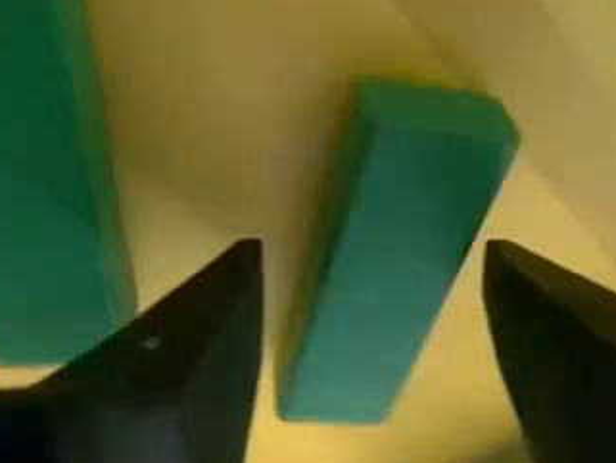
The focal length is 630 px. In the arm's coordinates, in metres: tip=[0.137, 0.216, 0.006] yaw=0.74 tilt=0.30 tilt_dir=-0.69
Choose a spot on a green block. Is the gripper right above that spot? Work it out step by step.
Green block: at (390, 252)
Where the gripper would land: (393, 260)
Offset right in the image ≈ -0.001 m
Offset up in the image ≈ 0.002 m
Image right, in the arm's axes = (cos(yaw), sin(yaw)) = (cos(0.74), sin(0.74)) = (0.738, 0.674)
Image up, in the arm's axes = (-sin(yaw), cos(yaw)) = (-0.674, 0.738)
Move = offset right × image right + offset up × image up = -0.001 × (0.738, 0.674) + 0.002 × (-0.674, 0.738) = (-0.002, 0.001) m
Target = tip + move = (0.137, 0.216) + (-0.002, 0.001) = (0.135, 0.217) m
Distance to move = √((-0.002)² + 0.001²) = 0.002 m
Lined up (within 0.02 m)? 0.002 < 0.02, so yes
